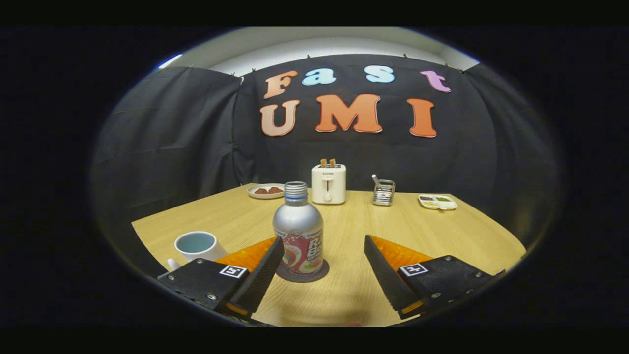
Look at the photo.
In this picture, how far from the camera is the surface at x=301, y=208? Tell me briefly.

Roughly 203mm.

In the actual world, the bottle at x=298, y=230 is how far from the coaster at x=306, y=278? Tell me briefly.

I get 125mm.

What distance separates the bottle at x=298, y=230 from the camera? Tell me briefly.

It's 191mm away.

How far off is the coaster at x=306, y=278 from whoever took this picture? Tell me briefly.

The depth is 220mm.

